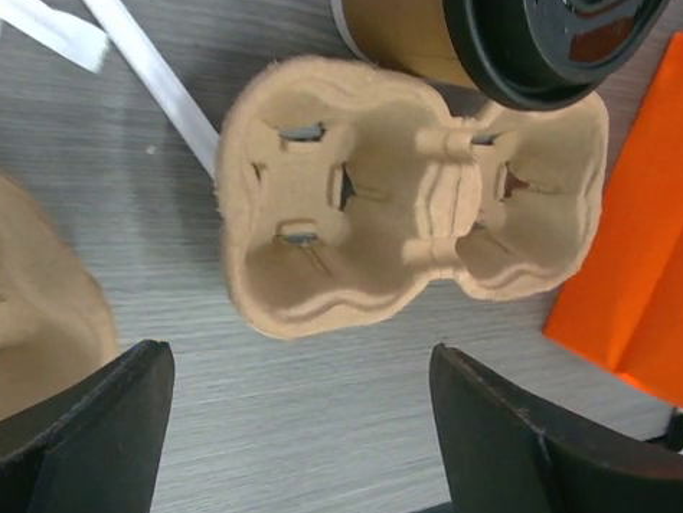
- the depth at the point at <646, 346>?
- 33.1 cm
- Distance from camera: which is greater, the point at <516, 137> or the point at <164, 407>?
- The point at <516, 137>
- Estimate, in the real 3D scene, the distance from the point at <450, 92> to the point at <164, 407>.
- 18.2 cm
